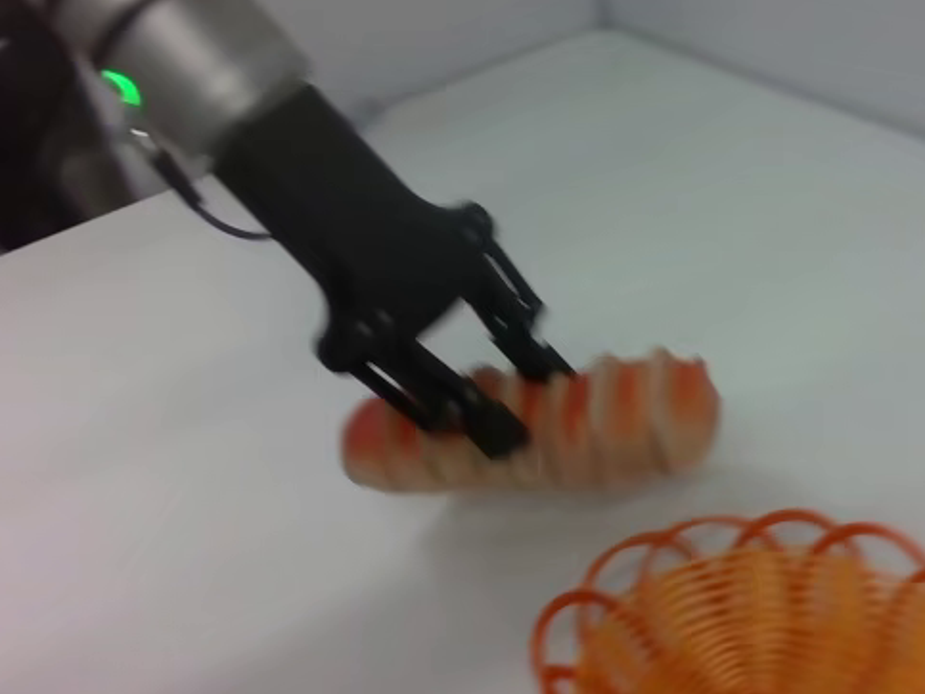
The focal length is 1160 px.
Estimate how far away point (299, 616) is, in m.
0.45
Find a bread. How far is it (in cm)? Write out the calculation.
Location: (617, 413)
Opposite edges: (341, 451), (718, 412)
Apparent size = √((718 - 341)² + (451 - 412)²) = 379 px
True size ≈ 14.7 cm
Distance from the camera = focal length · true size / apparent size = 1160 · 14.7 / 379 = 45.0 cm
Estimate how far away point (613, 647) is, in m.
0.37
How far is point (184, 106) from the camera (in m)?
0.35
